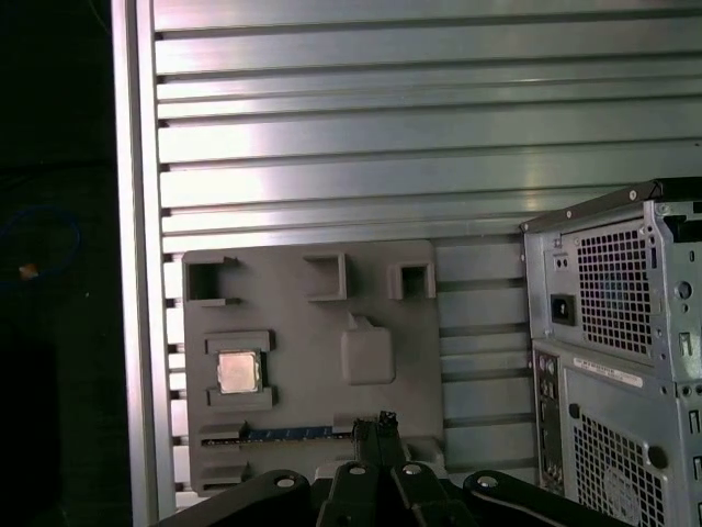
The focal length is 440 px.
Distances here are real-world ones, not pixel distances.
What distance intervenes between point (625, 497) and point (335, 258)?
24.7 centimetres

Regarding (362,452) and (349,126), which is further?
(349,126)

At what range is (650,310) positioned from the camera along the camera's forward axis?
0.228 meters

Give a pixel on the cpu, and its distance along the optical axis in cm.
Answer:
(239, 372), 35.8 cm

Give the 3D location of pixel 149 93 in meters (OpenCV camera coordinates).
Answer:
(-0.180, -0.156, 0.384)

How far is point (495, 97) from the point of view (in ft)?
1.282

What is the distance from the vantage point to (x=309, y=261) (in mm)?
374

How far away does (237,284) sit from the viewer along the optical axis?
0.375 m

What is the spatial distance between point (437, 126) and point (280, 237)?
17.2cm

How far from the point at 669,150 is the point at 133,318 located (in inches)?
19.94

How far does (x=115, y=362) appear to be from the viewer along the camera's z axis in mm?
1208

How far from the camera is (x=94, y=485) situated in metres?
1.188

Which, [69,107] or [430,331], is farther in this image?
[69,107]

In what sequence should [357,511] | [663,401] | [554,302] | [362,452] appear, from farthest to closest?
[554,302] > [663,401] > [362,452] > [357,511]

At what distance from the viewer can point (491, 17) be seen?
393mm

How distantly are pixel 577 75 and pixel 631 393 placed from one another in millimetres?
293

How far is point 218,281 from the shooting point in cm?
37.5

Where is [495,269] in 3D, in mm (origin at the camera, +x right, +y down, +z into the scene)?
(128, 1, 385)
